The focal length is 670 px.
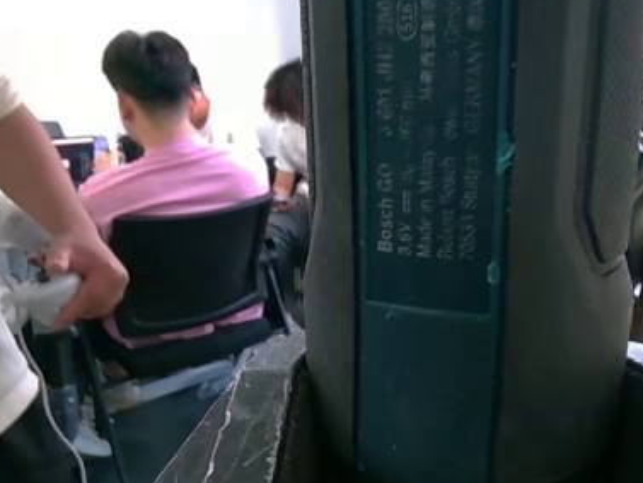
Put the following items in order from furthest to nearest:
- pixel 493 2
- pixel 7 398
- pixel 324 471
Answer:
pixel 7 398, pixel 324 471, pixel 493 2

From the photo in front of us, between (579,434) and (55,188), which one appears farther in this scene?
(55,188)

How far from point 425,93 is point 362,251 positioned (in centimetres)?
1.6

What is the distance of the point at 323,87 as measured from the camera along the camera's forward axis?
66 mm

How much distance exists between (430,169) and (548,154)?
0.43 inches

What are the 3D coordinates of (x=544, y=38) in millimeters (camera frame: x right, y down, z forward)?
(20, -18, 58)

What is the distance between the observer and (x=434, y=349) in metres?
0.065

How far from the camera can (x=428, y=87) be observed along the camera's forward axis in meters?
0.061

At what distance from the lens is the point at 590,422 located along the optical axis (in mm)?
69

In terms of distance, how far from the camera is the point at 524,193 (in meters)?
0.060

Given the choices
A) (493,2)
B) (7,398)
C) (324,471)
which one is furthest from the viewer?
(7,398)

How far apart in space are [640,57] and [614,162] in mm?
10

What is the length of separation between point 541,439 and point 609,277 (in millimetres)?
18

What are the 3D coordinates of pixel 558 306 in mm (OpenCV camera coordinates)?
(23, 6, 63)

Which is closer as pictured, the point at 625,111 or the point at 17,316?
the point at 625,111

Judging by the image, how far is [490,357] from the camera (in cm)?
6.4

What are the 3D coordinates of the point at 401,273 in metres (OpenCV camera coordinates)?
(0.008, 0.003, 0.065)

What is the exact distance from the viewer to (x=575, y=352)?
65 mm

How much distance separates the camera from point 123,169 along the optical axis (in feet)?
4.808

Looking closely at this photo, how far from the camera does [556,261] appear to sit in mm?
61

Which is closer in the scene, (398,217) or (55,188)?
(398,217)

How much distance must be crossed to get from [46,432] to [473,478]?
0.823 metres
